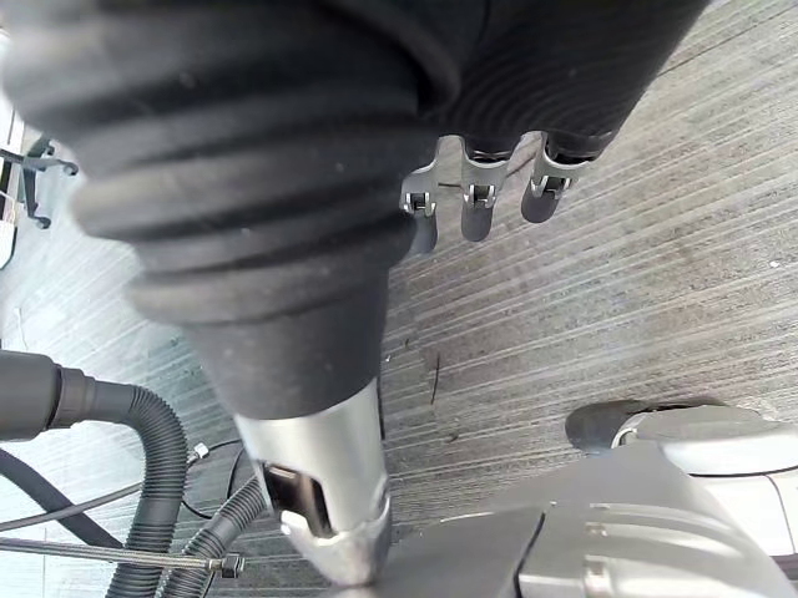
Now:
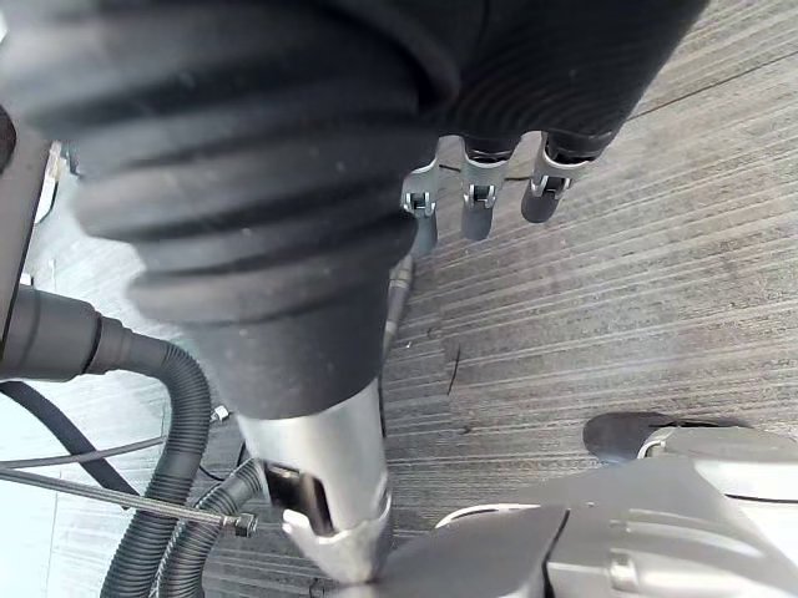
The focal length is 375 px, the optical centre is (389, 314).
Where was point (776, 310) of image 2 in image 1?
[733, 288]
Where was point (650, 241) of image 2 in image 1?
[607, 233]
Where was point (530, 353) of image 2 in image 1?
[507, 353]
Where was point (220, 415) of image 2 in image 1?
[200, 453]
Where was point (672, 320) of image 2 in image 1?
[637, 308]
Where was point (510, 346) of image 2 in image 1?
[487, 349]
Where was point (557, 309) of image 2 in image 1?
[528, 308]
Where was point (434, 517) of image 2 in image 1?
[431, 529]
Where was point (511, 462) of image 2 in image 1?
[500, 464]
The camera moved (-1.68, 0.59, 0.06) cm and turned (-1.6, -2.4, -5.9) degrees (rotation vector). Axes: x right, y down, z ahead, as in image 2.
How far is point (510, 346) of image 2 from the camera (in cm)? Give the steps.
Match in image 1: (487, 349)
Lens distortion: small
With the camera's turn undone = (487, 349) rotated by (1.6, 2.4, 5.9) degrees = (500, 350)
Disparity in x = 500 − 510 = -10 px
Pixels from centre = 500 − 389 = 111 px
Depth = (focal length × move right − pixels from centre × move ahead) / disparity = (375 × (-1.68) − 111 × 0.06) / (-10) = (-630 − 6.66) / (-10) = -636.66 / (-10) = 63.7 cm
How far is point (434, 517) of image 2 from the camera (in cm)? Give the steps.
Match in image 1: (431, 529)
Lens distortion: small
With the camera's turn undone = (431, 529) rotated by (1.6, 2.4, 5.9) degrees = (425, 520)
Disparity in x = 425 − 434 = -9 px, too small to triangulate
Estimated depth ≈ 65.1 cm
